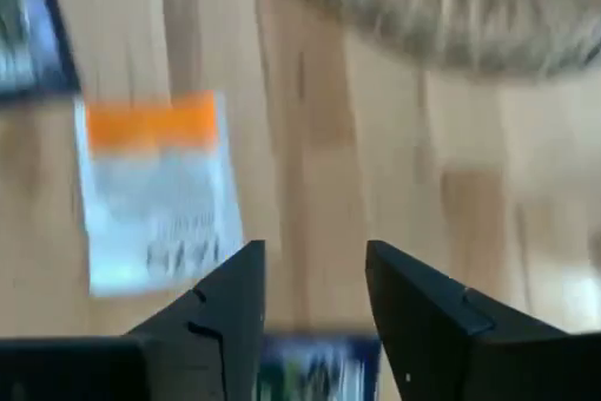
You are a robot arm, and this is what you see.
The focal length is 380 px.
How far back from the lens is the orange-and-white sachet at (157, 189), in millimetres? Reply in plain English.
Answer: The estimated depth of the orange-and-white sachet at (157, 189) from the camera is 165 mm.
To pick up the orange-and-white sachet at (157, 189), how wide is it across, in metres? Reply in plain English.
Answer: A gripper closing on the orange-and-white sachet at (157, 189) needs an opening of about 0.064 m.
